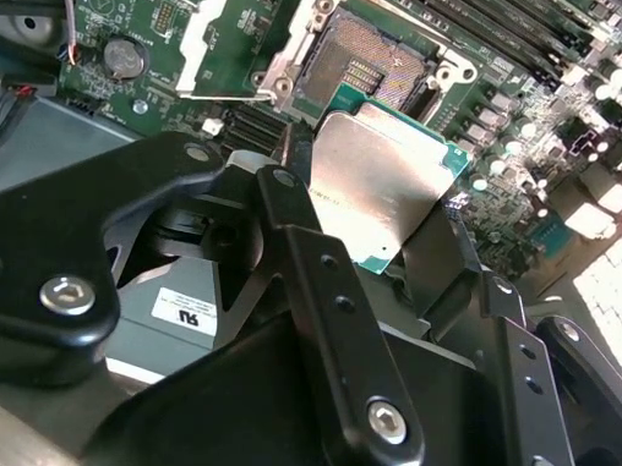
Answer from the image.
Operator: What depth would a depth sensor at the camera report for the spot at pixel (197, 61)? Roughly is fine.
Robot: ~20 cm
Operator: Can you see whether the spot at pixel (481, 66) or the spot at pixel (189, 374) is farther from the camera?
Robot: The spot at pixel (481, 66)
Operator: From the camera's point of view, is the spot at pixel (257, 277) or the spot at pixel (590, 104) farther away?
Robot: The spot at pixel (590, 104)
